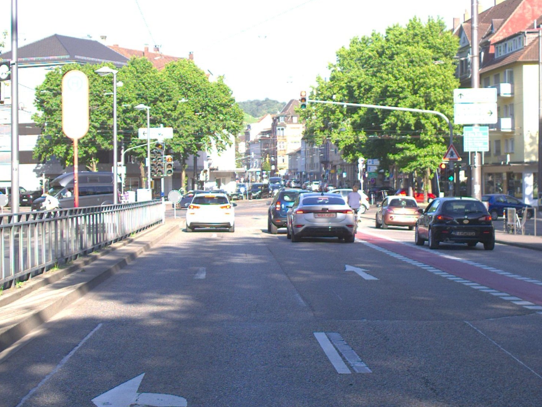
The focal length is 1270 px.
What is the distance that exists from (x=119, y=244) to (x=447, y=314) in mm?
16065

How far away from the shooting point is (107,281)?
20.8m

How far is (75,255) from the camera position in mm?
22198

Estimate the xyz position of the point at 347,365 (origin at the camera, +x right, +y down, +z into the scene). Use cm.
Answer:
(68, 143, 1127)

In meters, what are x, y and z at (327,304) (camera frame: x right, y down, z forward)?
(0.76, 1.36, 17.21)

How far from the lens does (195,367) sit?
11.0 meters

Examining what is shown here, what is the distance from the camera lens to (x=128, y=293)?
62.8 feet

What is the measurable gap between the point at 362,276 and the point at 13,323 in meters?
11.3

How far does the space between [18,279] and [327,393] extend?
7.65m

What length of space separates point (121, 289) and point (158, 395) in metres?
10.5

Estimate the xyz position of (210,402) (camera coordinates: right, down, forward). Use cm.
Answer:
(-44, 143, 919)

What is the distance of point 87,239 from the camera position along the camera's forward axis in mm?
23781

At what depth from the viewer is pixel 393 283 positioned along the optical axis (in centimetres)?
2164

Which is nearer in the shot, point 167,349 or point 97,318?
point 167,349

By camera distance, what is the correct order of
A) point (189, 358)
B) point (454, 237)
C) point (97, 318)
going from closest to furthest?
point (189, 358) < point (97, 318) < point (454, 237)

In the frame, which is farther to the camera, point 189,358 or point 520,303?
point 520,303

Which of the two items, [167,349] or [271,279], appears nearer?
[167,349]

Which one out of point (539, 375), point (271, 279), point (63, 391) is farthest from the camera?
point (271, 279)

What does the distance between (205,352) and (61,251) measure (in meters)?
8.65

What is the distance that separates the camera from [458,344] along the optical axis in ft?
42.4

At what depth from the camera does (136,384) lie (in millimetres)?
10025

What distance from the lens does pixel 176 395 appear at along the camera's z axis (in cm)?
959

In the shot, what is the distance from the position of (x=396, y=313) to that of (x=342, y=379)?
5.87 m
